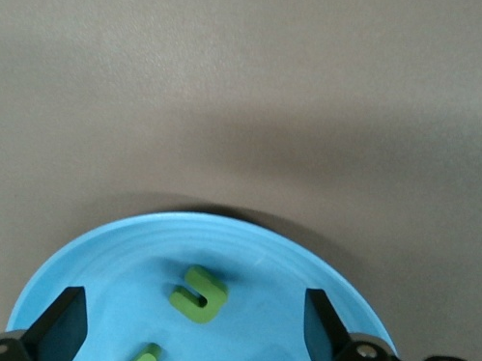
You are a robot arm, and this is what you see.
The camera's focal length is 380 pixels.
[request] From the wrist camera view, how far is the blue plate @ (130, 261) from the fingertips (cm)? Digits only.
[reply] 4.6
